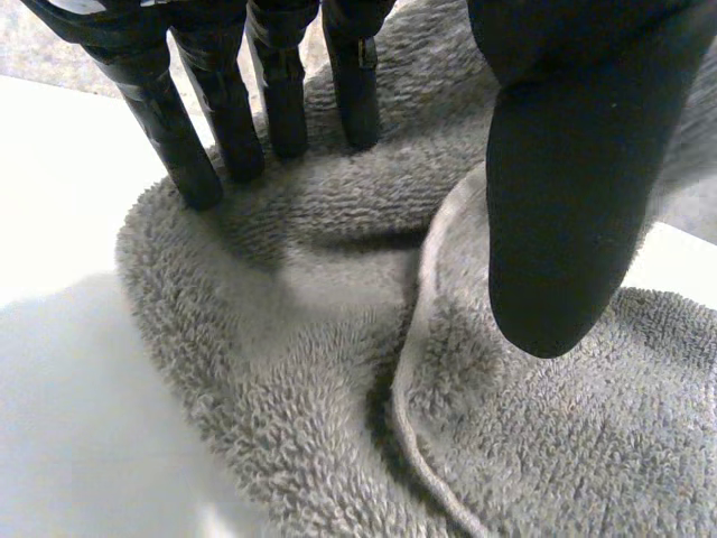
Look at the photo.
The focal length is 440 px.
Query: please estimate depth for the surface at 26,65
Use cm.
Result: roughly 48.7 centimetres
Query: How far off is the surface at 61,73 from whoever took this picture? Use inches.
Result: roughly 19.7 inches
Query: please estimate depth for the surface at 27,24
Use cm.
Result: roughly 47.3 centimetres
